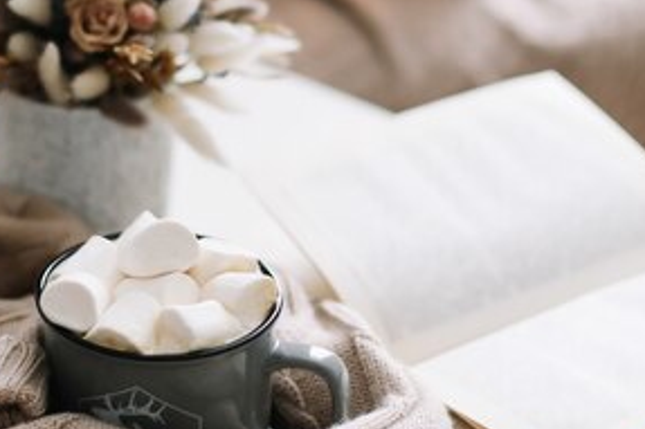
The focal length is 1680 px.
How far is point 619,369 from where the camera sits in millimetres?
875

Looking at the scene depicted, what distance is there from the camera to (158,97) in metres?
0.94

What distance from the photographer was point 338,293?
0.94 metres

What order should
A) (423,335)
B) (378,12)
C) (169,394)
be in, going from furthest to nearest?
(378,12), (423,335), (169,394)

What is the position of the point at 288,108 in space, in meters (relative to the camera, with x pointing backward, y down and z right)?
(-1.26, -0.08, -0.03)

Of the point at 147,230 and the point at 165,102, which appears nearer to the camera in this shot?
the point at 147,230

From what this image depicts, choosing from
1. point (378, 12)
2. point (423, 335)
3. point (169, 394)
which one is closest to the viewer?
point (169, 394)

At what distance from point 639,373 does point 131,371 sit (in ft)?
0.89

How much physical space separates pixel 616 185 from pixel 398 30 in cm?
63

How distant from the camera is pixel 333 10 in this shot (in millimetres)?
1675

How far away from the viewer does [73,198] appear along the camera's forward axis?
100 cm

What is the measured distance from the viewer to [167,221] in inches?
31.3

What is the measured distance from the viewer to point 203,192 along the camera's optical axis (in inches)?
44.9

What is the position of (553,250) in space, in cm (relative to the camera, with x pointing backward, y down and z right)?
(-100, 2, 14)

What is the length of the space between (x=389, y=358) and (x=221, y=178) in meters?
0.35

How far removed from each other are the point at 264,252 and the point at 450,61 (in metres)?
0.63

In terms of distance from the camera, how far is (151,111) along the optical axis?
0.97 meters

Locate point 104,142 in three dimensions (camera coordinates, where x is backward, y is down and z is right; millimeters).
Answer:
(-985, -42, -129)

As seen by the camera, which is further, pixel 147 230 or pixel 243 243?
pixel 243 243

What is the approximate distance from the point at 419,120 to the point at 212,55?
0.62 feet

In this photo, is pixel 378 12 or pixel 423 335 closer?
pixel 423 335

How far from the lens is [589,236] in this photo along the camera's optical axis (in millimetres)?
1006

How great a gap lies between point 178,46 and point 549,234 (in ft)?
0.83
